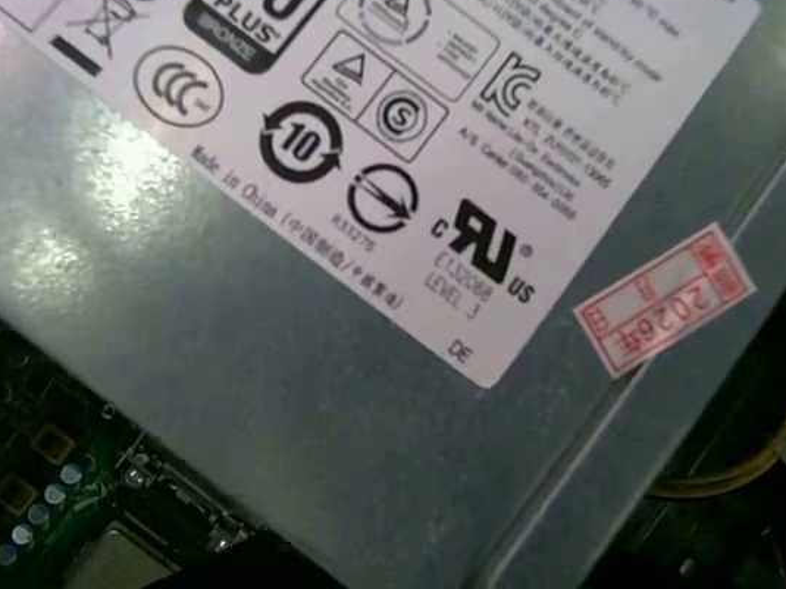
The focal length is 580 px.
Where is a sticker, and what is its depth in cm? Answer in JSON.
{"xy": [691, 284], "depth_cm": 5.0}
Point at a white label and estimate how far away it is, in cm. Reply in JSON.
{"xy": [434, 78], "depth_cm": 5.0}
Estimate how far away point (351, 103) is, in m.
0.049
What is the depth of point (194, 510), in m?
0.180
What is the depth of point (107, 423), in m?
0.182
